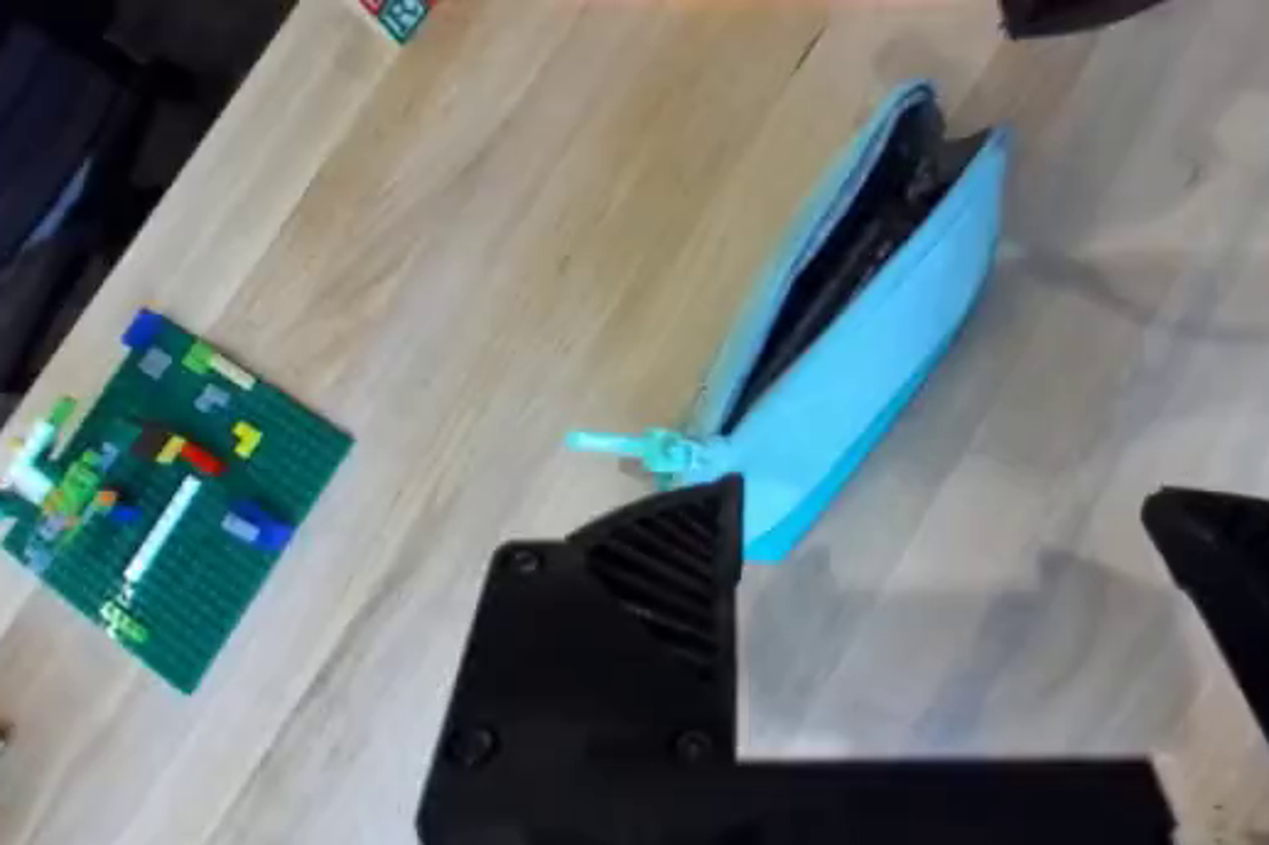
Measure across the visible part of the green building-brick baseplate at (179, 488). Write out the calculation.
True size ≈ 15.9 cm
Edge pixels: (91, 617), (255, 378)
Size in pixels = √((255 − 91)² + (617 − 378)²) = 290 px
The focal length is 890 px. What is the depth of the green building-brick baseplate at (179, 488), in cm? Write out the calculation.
Distance from the camera = focal length × true size ÷ size in pixels = 890 × 15.9 ÷ 290 = 48.8 cm
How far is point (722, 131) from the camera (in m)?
0.494
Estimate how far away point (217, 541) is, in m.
0.493
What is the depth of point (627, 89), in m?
0.511
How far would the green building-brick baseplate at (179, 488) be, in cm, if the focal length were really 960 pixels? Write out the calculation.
Distance from the camera = focal length × true size ÷ size in pixels = 960 × 15.9 ÷ 290 = 52.6 cm
